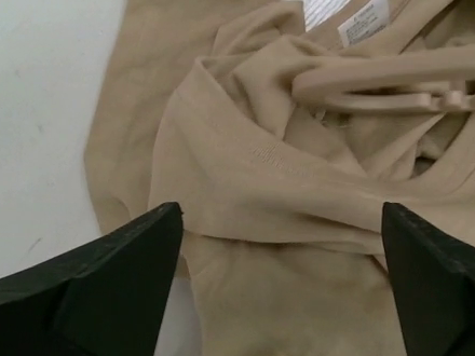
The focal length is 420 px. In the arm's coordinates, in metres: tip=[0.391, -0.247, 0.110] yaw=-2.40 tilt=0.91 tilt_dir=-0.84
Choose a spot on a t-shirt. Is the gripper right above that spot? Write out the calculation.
T-shirt: pixel (272, 172)
Spot straight below the gripper: (280, 205)
Gap right in the image ≈ -0.004 m
Gap up in the image ≈ 0.013 m
Image right, in the arm's axes = (cos(yaw), sin(yaw)) = (cos(-2.40), sin(-2.40)) = (-0.737, -0.675)
Image up, in the arm's axes = (-sin(yaw), cos(yaw)) = (0.675, -0.737)
Move = gap right × image right + gap up × image up = -0.004 × (-0.737, -0.675) + 0.013 × (0.675, -0.737) = (0.012, -0.007) m
New position = tip + move = (0.391, -0.247) + (0.012, -0.007) = (0.403, -0.254) m
Distance to move = √(0.012² + (-0.007)²) = 0.014 m
Lined up (within 0.02 m)? 0.014 < 0.02, so yes
